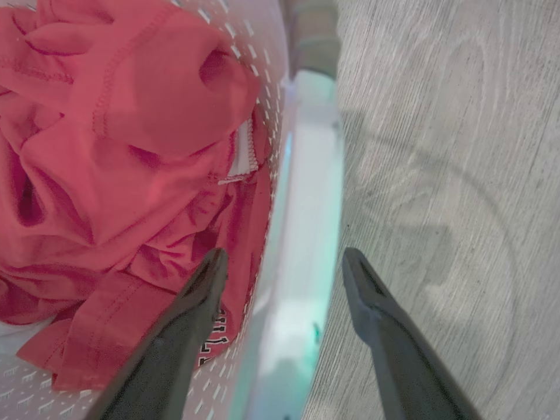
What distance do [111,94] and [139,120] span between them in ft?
0.046

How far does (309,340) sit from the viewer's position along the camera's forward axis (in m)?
0.065

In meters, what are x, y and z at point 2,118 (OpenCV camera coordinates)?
(-0.147, -0.049, 0.146)

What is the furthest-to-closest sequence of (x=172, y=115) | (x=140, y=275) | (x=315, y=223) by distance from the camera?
(x=140, y=275), (x=172, y=115), (x=315, y=223)

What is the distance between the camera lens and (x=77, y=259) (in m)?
0.165

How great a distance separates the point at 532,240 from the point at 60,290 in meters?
0.328

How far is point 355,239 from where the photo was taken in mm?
220

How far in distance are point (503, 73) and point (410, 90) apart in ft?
0.224

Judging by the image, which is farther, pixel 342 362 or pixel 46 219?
pixel 342 362

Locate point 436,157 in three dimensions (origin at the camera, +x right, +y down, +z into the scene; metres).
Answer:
(0.115, -0.039, 0.211)

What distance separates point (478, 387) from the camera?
8.96 inches

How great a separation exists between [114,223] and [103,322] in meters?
0.058

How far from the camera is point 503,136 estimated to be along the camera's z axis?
0.679ft

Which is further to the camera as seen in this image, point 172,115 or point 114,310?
point 114,310

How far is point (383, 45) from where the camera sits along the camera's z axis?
205 millimetres

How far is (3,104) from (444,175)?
0.911 ft

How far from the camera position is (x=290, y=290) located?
0.065 meters

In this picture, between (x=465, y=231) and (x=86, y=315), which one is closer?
(x=86, y=315)

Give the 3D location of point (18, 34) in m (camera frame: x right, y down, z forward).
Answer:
(-0.133, -0.090, 0.139)

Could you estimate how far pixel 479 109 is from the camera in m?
0.206

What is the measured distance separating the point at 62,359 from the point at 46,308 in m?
0.036

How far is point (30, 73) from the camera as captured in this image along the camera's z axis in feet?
0.437

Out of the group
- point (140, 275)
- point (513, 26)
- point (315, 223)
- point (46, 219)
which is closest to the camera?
point (315, 223)
